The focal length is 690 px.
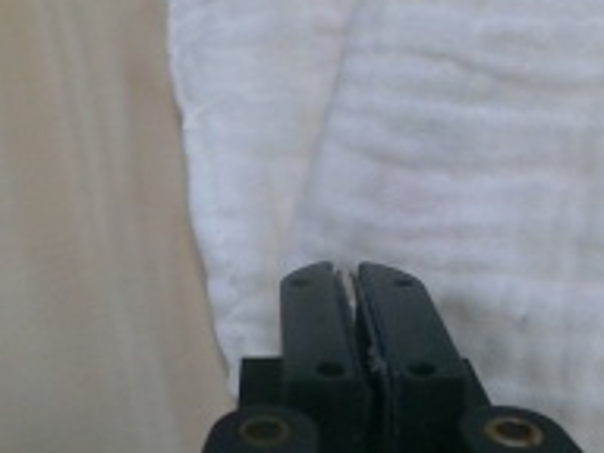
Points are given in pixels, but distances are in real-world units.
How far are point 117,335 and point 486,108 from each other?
0.249 feet

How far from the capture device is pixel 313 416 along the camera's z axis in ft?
0.241

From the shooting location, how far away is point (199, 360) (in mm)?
119

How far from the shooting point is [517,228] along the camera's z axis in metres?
0.097

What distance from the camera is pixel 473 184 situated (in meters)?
0.102

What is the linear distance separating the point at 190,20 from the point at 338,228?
7.7 centimetres

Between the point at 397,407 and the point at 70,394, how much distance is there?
7.4cm

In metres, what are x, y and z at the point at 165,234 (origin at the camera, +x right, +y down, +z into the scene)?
(-0.027, 0.002, 0.135)

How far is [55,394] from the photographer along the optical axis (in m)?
0.123

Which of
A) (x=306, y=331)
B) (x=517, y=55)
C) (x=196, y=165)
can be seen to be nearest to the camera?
(x=306, y=331)

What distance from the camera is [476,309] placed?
0.094m

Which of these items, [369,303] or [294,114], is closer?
[369,303]

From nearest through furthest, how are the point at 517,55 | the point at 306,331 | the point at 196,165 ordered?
the point at 306,331
the point at 517,55
the point at 196,165

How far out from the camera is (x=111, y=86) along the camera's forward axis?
0.157 metres

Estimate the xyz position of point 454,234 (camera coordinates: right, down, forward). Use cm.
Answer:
(2.2, 0.1, 10.0)

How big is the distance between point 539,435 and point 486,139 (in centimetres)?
5.2

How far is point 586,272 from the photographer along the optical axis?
9.1 centimetres

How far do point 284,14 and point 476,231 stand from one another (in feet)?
0.258

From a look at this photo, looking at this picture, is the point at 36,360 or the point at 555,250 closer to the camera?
the point at 555,250

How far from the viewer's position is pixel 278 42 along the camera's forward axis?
152 millimetres

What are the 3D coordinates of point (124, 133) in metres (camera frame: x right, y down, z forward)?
(-0.039, -0.020, 0.150)

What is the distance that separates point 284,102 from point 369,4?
26mm

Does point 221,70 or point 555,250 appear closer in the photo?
point 555,250
